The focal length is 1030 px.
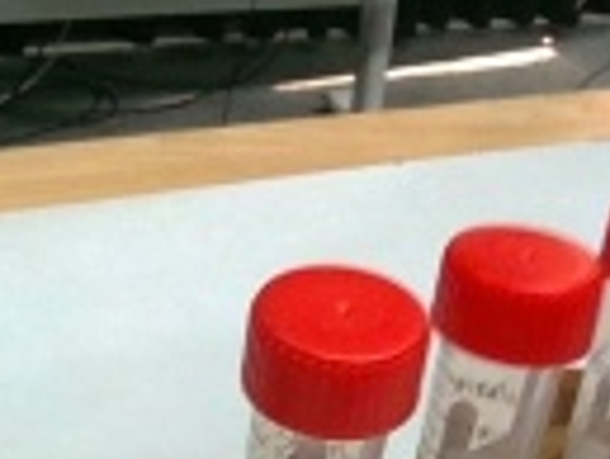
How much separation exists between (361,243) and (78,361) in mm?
128

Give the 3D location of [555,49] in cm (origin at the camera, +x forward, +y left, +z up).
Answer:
(257.0, -60.9, 43.0)

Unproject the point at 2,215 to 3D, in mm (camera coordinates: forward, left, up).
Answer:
(396, 116, 5)

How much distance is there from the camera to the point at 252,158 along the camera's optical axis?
0.506m

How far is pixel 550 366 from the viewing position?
5.06 inches

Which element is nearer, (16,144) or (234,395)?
(234,395)

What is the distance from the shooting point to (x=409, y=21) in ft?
8.277

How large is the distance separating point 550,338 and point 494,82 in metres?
2.288

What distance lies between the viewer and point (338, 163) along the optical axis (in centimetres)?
51.1

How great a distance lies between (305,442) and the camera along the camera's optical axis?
112mm

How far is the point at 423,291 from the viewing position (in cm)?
37.4

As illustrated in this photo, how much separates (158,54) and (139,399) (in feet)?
6.707

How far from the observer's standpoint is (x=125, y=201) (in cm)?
41.4

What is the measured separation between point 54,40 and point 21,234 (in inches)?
75.25

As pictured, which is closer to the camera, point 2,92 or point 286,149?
point 286,149

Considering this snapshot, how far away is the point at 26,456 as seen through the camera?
11.01 inches

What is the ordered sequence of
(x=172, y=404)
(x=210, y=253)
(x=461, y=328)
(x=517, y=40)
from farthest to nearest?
(x=517, y=40) > (x=210, y=253) > (x=172, y=404) > (x=461, y=328)

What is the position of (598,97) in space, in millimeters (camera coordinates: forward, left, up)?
(620, -173, 76)

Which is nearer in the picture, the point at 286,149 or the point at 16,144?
the point at 286,149

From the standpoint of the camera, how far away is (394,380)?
0.361 feet

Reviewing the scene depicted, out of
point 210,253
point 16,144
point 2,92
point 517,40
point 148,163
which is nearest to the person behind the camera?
point 210,253

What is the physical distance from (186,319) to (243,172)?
0.515 feet

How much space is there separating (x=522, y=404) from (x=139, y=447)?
0.177 metres
